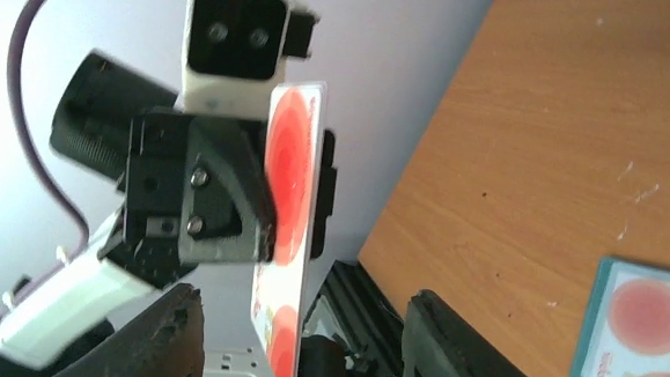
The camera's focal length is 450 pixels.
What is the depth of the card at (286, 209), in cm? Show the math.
Real span ~ 8.6 cm
Edge pixels: (270, 367), (300, 84)
Span in the image = sqrt((300 - 270)**2 + (367 - 84)**2) = 285 px
Distance from the camera = focal length * real span / span in the image = 450 * 8.6 / 285 = 13.6 cm
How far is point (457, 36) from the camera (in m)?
0.777
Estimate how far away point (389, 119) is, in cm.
78.6
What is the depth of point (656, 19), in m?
0.426
